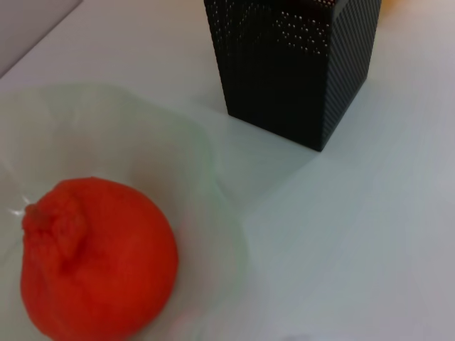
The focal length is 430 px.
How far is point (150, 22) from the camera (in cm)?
36.6
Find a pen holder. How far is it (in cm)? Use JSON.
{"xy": [293, 65], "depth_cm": 22.4}
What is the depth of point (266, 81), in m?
0.247
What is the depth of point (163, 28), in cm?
36.0
